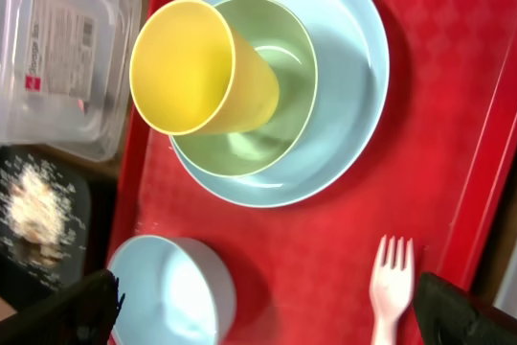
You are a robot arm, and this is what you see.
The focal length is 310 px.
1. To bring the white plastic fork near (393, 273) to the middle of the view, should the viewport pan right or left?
right
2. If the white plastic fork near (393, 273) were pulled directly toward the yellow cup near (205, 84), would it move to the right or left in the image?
left
